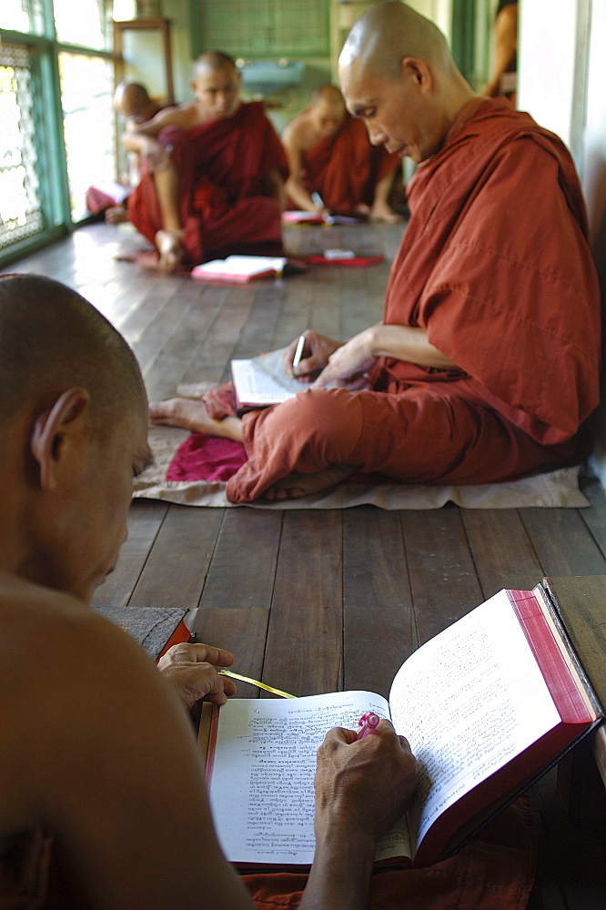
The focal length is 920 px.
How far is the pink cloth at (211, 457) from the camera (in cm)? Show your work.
Endpoints: (171, 460), (246, 460)
Physical span: about 20.5 cm
Apparent span = 246 - 171 = 75 px
Distance = focal length * physical span / apparent span = 920 * 20.5 / 75 = 251.5 cm
